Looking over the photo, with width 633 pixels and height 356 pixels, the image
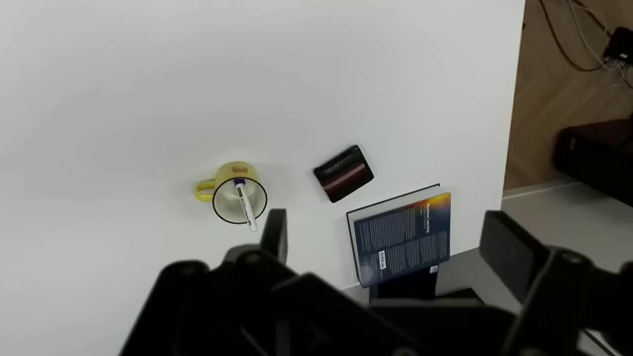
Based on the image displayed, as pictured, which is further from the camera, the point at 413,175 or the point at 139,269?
the point at 413,175

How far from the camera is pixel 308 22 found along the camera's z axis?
62.3 centimetres

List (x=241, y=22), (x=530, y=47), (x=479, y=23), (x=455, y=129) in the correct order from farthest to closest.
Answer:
1. (x=530, y=47)
2. (x=455, y=129)
3. (x=479, y=23)
4. (x=241, y=22)

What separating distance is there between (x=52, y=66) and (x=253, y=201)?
385 millimetres

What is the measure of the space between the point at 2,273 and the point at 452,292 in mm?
1222

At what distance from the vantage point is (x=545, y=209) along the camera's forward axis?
1805 mm

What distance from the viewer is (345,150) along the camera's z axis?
75.3cm

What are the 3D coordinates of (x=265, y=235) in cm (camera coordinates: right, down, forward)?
(-1.9, 2.0, 13.3)

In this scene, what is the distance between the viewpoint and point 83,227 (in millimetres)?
679

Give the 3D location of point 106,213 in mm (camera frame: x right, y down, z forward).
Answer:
(-397, 62, 678)

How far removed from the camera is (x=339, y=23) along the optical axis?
637 millimetres

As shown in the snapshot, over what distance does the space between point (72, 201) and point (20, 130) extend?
0.465 ft

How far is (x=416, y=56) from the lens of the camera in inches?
27.60

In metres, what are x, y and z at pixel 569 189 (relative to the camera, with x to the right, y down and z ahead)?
(1.371, 0.050, 1.983)

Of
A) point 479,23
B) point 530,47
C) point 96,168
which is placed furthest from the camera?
point 530,47

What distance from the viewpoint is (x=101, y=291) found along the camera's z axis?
74.9cm

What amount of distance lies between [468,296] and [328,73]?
959 millimetres

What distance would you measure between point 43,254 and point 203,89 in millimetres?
438

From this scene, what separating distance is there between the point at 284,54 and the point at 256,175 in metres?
0.224

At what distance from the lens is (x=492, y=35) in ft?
2.379

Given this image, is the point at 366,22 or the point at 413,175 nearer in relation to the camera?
the point at 366,22

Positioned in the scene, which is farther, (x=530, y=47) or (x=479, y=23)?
(x=530, y=47)

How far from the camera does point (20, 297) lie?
2.324ft
